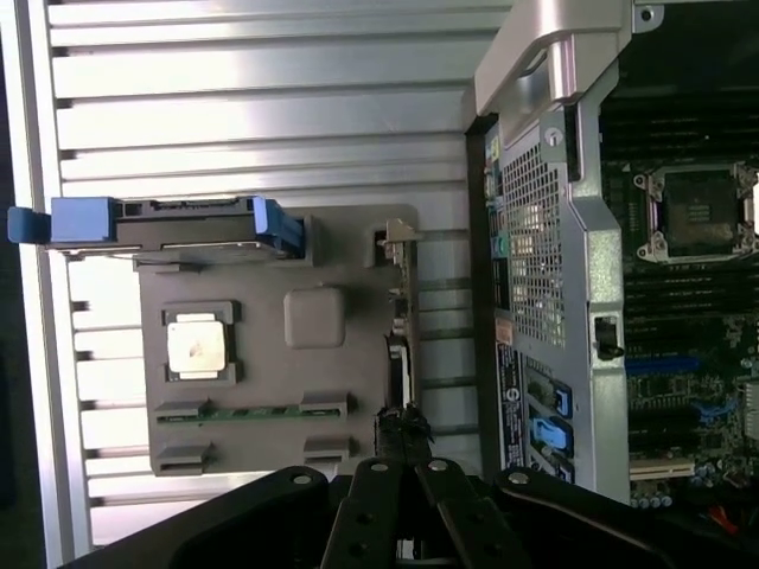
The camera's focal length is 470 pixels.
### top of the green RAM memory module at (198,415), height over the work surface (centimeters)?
approximately 3.3 cm

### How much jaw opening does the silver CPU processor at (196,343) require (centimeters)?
approximately 4.2 cm

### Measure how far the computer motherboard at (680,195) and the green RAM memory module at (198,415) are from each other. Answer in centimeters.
approximately 39.2 cm

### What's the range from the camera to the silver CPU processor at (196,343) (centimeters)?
approximately 34.0 cm

